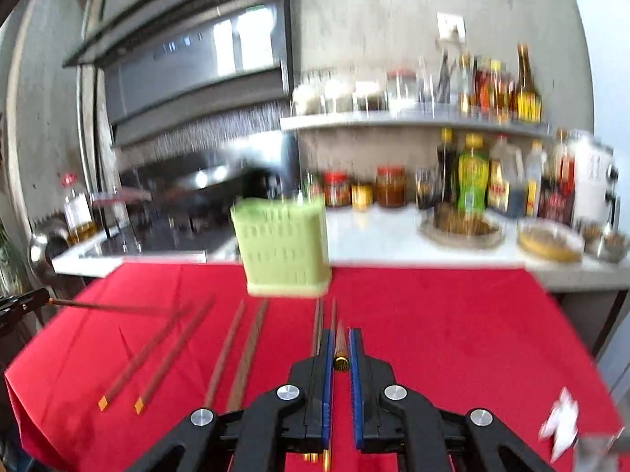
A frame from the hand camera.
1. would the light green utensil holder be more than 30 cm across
no
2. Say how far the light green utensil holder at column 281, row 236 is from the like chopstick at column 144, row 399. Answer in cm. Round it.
Straight line: 30 cm.
